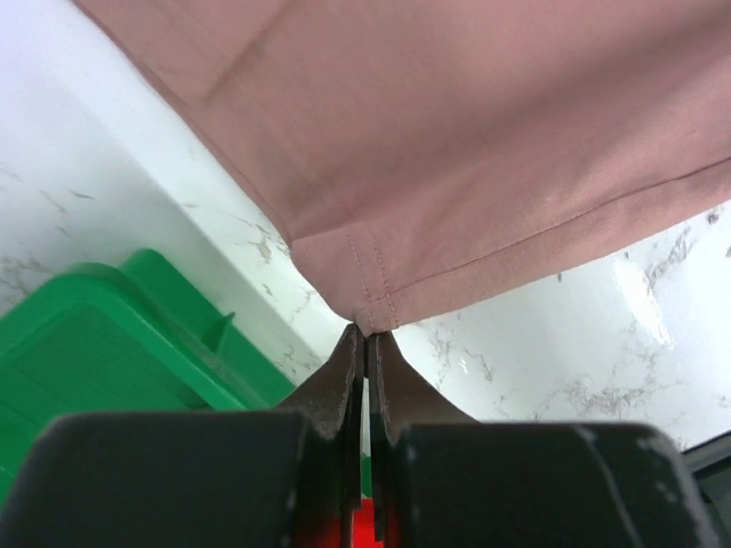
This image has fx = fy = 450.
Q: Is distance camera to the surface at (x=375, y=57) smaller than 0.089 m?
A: No
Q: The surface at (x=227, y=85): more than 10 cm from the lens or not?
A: Yes
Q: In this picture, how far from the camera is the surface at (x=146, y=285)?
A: 19 cm
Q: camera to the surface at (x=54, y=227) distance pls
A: 20 cm
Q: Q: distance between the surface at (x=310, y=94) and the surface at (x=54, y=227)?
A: 13 cm
